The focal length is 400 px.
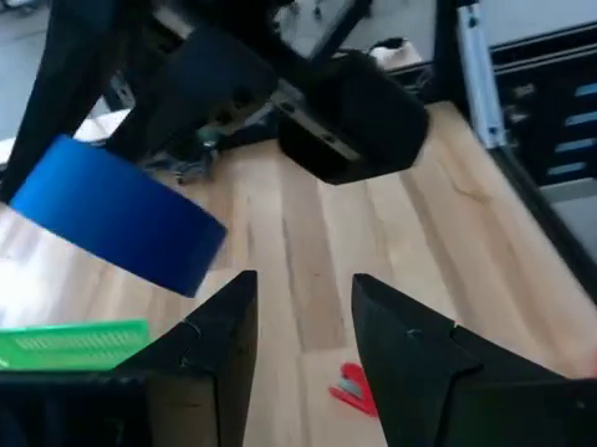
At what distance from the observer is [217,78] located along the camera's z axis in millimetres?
119

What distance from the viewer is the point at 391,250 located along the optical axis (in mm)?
386

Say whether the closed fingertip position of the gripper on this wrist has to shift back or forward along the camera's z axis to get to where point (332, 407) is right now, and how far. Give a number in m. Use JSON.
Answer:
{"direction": "forward", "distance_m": 0.186}

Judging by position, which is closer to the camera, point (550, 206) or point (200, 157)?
point (550, 206)

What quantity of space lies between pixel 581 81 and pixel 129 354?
0.673m

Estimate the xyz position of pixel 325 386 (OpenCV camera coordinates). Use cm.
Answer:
(2.0, 12.5, 30.8)

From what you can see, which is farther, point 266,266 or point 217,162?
point 217,162

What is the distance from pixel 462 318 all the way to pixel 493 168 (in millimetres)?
190

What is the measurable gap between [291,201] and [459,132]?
21.8cm

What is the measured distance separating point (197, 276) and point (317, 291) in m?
0.257

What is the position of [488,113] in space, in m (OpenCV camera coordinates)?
(0.204, -0.119, 0.451)

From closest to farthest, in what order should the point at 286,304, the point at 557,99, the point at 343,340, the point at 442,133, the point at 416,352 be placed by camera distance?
1. the point at 416,352
2. the point at 343,340
3. the point at 286,304
4. the point at 442,133
5. the point at 557,99

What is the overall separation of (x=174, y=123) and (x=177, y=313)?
29.1cm

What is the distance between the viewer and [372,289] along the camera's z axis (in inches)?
3.69

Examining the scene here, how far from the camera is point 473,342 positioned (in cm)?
6.9

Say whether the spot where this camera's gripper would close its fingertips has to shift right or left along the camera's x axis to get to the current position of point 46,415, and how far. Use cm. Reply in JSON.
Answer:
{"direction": "left", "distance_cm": 2.4}

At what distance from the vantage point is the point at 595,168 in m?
0.680

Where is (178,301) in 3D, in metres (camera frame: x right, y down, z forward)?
(-0.118, 0.076, 0.386)

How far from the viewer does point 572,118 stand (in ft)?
2.052

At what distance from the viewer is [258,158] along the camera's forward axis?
0.527m

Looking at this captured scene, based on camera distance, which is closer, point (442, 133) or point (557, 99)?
point (442, 133)

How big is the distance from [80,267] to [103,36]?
1.295 ft

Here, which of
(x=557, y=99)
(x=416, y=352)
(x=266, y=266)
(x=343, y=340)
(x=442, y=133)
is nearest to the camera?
(x=416, y=352)

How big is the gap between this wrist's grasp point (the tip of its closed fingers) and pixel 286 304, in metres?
0.260

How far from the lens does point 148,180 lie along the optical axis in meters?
0.102

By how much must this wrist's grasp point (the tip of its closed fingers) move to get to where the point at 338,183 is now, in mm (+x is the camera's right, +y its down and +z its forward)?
(16, -38, 69)

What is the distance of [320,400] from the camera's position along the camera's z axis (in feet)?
0.988
